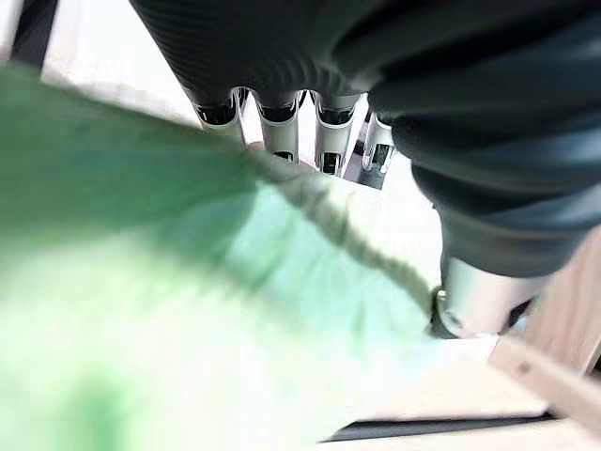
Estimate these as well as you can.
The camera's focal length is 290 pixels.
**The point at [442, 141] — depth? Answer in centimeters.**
5.7 centimeters.

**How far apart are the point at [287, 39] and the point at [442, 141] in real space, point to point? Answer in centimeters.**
3.9 centimeters.

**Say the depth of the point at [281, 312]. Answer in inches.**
3.7 inches.

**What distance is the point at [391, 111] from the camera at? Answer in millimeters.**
64 millimeters.

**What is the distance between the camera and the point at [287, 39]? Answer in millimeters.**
63 millimeters.

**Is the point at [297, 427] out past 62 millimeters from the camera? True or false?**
True.

